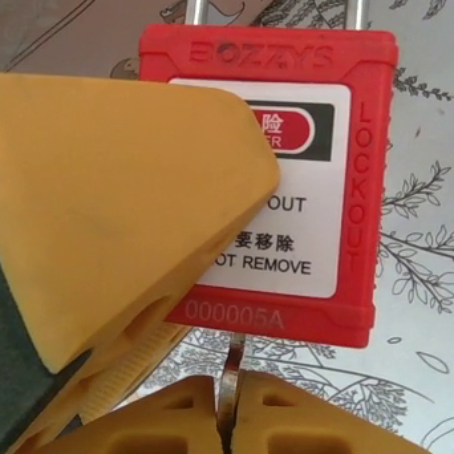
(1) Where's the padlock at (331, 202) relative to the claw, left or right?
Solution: right
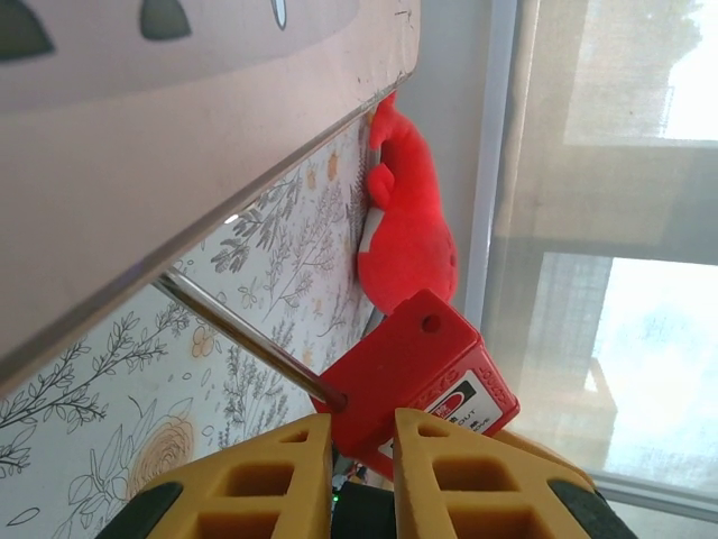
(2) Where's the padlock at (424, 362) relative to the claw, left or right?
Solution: right
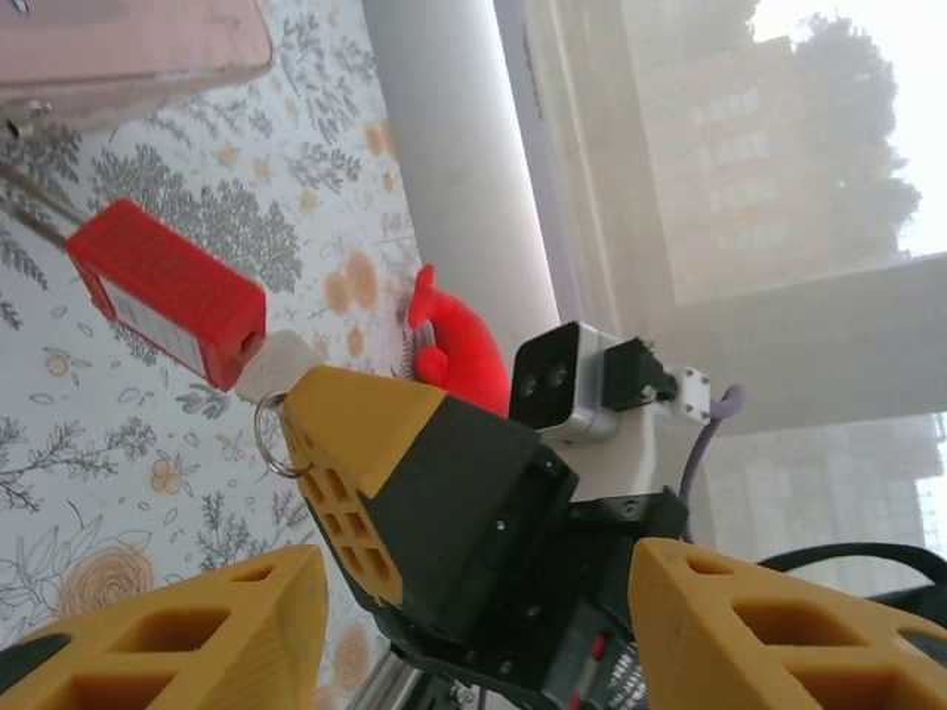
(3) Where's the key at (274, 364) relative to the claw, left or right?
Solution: left
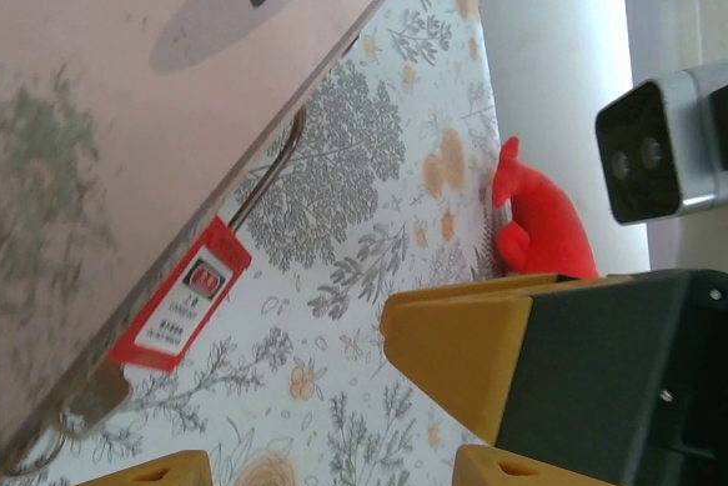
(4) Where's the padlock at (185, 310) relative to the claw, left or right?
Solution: left
